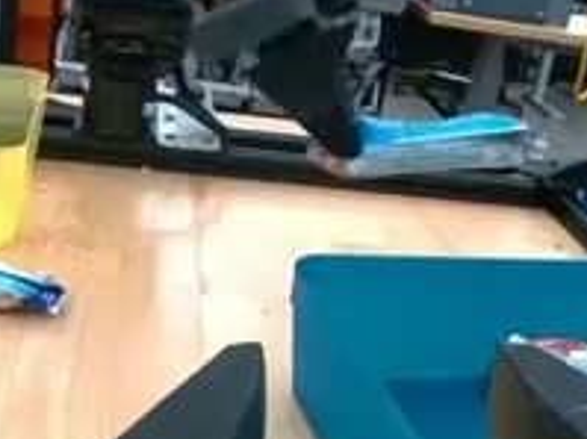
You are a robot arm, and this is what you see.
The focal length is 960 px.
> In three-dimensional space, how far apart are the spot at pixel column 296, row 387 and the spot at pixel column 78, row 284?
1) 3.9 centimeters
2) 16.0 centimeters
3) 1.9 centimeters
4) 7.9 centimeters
2)
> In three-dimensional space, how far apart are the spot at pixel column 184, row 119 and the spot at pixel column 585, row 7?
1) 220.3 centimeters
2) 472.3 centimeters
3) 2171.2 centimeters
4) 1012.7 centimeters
1)
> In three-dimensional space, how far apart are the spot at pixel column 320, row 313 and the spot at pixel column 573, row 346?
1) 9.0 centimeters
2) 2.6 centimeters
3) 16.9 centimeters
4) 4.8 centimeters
3)
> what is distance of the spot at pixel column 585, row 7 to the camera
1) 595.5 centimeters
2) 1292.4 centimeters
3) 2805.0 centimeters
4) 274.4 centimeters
4)
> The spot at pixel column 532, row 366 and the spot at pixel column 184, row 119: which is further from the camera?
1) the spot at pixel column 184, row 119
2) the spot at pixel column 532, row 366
1)
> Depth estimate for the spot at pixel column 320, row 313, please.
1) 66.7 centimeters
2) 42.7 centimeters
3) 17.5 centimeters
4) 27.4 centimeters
2)
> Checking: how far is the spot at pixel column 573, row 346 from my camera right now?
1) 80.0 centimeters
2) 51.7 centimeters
2)
